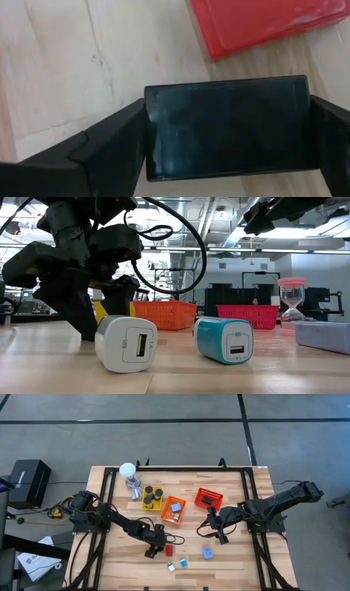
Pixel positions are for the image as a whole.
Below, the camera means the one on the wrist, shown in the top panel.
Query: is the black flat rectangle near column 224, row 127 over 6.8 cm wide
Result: no
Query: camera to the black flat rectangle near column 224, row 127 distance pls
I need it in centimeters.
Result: It's 9.4 cm away.
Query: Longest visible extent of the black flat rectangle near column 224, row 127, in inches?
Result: close to 2.4 in
